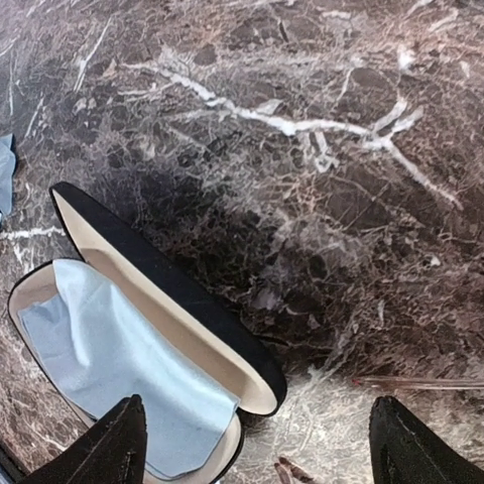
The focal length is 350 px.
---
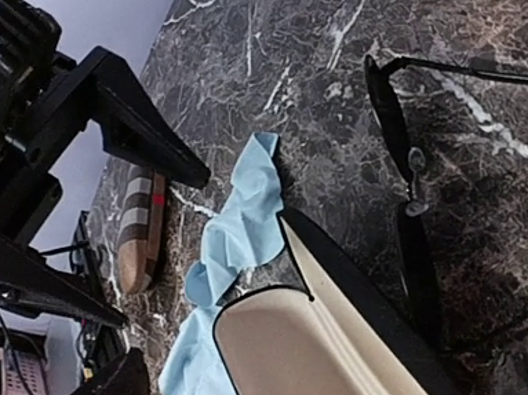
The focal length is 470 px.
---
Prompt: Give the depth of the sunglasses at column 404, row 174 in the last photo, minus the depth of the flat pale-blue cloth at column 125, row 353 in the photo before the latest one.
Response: 0.066 metres

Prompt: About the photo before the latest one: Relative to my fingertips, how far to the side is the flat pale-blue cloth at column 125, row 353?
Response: left by 0.068 metres

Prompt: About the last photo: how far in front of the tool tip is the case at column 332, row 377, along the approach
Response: 0.084 metres

